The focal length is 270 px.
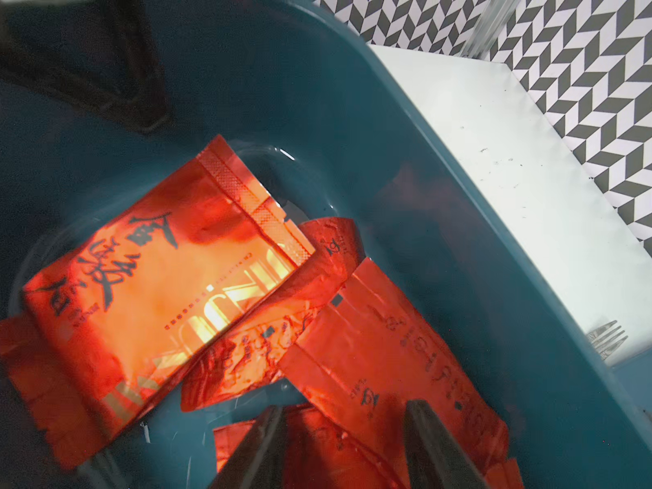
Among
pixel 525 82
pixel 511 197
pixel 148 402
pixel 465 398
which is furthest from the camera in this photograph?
pixel 525 82

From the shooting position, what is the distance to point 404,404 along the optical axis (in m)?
0.100

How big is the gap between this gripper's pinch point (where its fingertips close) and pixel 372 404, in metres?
0.013

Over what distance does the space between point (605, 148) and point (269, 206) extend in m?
0.498

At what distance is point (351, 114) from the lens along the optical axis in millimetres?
114

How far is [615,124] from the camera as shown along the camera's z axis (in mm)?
369

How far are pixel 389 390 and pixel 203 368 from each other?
0.220 ft

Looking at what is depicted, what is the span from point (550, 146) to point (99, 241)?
547mm

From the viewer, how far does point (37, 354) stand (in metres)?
0.086

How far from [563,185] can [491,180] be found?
12.4cm

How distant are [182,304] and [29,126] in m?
0.069

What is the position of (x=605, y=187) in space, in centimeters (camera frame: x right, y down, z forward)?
(38.0, -7.2, 38.4)

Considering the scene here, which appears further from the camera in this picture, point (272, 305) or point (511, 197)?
point (511, 197)

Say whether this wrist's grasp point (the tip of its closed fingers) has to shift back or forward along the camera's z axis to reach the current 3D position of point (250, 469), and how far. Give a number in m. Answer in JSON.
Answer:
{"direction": "back", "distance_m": 0.032}

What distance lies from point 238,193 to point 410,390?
9.4cm

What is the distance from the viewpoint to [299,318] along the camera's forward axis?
101mm

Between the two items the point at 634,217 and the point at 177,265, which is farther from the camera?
the point at 634,217

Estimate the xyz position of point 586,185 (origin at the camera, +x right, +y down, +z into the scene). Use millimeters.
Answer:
(368, -78, 399)

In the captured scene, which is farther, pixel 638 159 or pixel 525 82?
pixel 525 82

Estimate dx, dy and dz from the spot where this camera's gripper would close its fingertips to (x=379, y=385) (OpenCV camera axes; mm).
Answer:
(16, -6, 5)

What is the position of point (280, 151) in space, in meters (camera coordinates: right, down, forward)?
(-0.024, -0.045, 0.144)

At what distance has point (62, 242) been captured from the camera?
0.109 meters

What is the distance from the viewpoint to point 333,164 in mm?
136

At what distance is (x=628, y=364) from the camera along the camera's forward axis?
10.33 inches

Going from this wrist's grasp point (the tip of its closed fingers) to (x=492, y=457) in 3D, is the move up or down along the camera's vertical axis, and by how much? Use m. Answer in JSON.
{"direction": "down", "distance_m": 0.025}

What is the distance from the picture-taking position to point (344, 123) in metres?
0.119

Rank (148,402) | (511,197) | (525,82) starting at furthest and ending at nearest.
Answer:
1. (525,82)
2. (511,197)
3. (148,402)
